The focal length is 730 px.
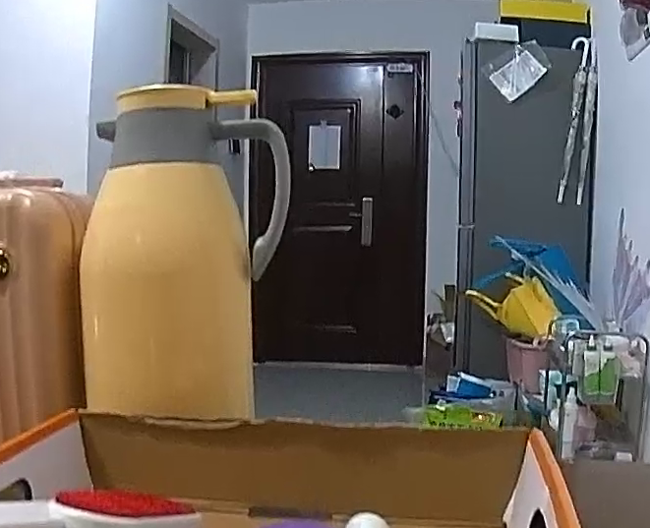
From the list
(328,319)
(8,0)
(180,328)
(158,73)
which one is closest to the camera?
(180,328)

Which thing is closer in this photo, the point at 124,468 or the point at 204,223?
the point at 124,468

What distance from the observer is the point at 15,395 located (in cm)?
55.1

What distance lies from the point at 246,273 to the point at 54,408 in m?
0.19

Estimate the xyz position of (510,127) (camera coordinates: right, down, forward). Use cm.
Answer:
(76.6, -60.3, 301.8)

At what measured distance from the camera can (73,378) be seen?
0.57 meters

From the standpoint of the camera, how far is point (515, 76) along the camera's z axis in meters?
3.00

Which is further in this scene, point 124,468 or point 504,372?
point 504,372

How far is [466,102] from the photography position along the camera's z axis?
10.069 ft

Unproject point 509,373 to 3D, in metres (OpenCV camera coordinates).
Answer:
(0.745, 0.428, 2.872)

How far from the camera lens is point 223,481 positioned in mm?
490

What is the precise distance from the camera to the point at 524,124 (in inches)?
118.32

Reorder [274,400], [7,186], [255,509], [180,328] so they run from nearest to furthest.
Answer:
[255,509] → [180,328] → [7,186] → [274,400]

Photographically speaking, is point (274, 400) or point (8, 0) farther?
point (274, 400)

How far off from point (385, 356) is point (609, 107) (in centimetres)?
256.4

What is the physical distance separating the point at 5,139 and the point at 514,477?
9.539 feet

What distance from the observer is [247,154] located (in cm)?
496.8

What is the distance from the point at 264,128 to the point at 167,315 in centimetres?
16.1

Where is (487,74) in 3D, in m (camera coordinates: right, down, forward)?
(0.667, -0.836, 3.024)

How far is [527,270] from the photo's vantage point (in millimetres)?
2732

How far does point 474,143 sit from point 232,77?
2163 mm

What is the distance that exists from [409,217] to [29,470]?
4.41m

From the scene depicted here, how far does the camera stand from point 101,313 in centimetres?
54.8
